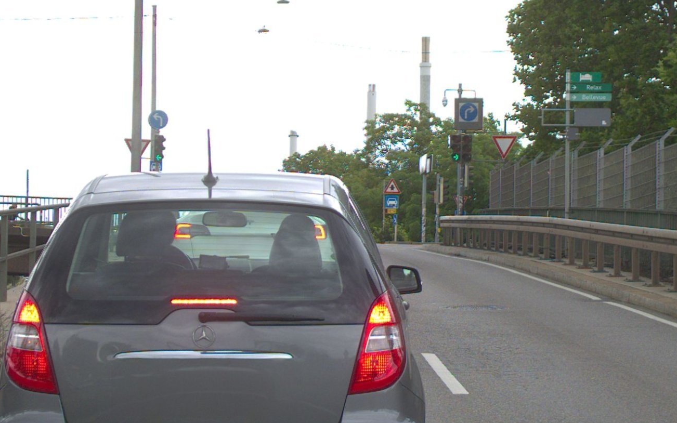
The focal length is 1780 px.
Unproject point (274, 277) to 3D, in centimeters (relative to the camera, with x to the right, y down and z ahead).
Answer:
(-27, 28, 762)

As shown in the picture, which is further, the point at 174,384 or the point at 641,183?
the point at 641,183

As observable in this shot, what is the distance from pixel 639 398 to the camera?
509 inches

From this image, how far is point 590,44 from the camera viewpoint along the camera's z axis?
142 ft

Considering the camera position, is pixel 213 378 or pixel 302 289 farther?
pixel 302 289

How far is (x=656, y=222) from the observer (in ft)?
94.0

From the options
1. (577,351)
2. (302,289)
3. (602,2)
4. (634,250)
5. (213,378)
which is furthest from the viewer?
(602,2)

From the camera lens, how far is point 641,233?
2598 centimetres

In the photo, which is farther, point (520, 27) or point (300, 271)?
point (520, 27)

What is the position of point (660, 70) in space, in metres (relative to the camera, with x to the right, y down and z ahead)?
(6.95, -3.02, 38.48)

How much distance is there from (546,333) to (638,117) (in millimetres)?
22463

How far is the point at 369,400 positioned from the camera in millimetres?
6833

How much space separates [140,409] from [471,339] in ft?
37.1

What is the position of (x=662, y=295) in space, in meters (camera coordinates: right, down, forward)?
(4.16, 1.08, 22.92)

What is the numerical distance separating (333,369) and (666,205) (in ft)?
75.6

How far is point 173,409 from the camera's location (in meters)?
6.79

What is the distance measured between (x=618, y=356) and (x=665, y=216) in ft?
40.9

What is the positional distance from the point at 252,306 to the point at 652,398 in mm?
6361

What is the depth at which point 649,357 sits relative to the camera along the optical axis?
15.9 meters

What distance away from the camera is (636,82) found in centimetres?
3911

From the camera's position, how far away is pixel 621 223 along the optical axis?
1240 inches

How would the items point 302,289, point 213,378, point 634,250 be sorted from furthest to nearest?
1. point 634,250
2. point 302,289
3. point 213,378

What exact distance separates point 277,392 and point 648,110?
103 ft
